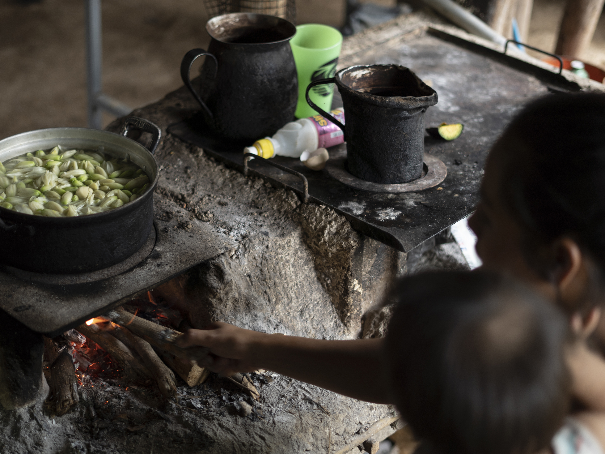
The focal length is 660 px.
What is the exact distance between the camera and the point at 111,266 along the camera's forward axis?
1597 millimetres

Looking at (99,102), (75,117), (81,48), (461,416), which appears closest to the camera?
(461,416)

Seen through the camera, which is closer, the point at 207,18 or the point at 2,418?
the point at 2,418

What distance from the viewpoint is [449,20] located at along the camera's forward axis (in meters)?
3.21

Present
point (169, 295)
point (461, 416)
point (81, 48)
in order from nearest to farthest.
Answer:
point (461, 416)
point (169, 295)
point (81, 48)

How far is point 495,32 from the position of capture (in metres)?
3.23

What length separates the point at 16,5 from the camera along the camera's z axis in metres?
5.95

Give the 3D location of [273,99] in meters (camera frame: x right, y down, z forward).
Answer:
(-0.09, -0.40, 2.07)

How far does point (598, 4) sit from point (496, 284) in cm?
346

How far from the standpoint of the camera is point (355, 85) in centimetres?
197

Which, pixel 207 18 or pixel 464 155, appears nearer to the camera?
pixel 464 155

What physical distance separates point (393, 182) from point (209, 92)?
65 centimetres

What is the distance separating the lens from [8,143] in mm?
1679

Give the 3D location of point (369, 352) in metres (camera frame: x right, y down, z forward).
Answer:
(0.14, 0.27, 1.40)

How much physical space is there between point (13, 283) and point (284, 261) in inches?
28.8

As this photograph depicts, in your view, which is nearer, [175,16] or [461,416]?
[461,416]

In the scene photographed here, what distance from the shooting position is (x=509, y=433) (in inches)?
33.0

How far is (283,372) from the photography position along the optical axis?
1.46 metres

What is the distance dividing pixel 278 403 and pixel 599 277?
0.97 m

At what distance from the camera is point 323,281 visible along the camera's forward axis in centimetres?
197

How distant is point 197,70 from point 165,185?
267cm

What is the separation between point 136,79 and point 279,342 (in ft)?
13.3

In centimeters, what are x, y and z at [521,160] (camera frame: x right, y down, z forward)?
(35, -11, 106)
